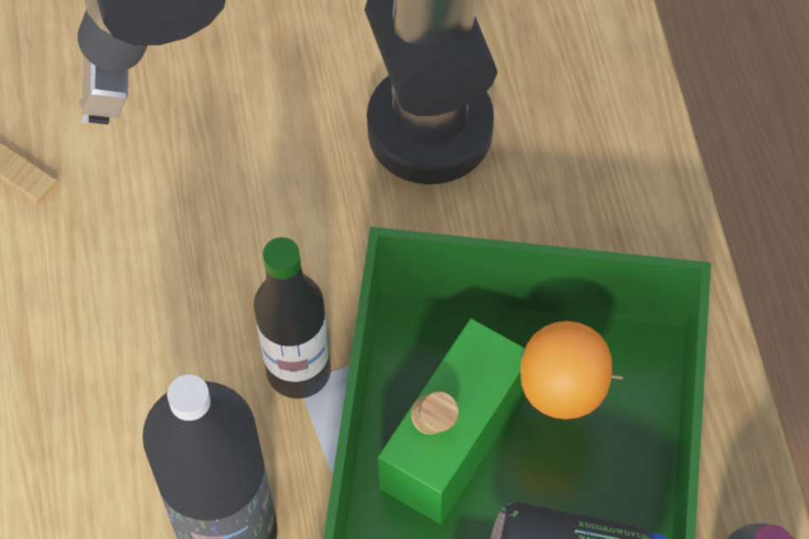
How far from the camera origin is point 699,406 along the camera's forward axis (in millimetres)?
1585

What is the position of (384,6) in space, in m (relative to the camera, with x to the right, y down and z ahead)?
(-0.018, -0.235, 1.686)

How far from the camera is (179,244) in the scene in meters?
1.795

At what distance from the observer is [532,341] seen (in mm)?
1612

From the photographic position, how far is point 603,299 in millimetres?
1719

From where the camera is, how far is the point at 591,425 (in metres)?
1.704

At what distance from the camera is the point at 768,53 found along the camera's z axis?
284.1cm

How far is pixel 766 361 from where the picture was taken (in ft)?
8.573

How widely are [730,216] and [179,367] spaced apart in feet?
3.937

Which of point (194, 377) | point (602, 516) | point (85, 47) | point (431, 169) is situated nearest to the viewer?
point (194, 377)

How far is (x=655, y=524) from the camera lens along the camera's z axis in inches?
65.41

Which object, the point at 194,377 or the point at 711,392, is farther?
the point at 711,392

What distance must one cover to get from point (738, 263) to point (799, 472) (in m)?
0.321

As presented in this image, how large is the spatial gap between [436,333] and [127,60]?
418 millimetres

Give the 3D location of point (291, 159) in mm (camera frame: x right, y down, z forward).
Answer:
(-110, -107, 1836)

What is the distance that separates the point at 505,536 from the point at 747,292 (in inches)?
48.68

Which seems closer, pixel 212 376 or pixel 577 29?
pixel 212 376
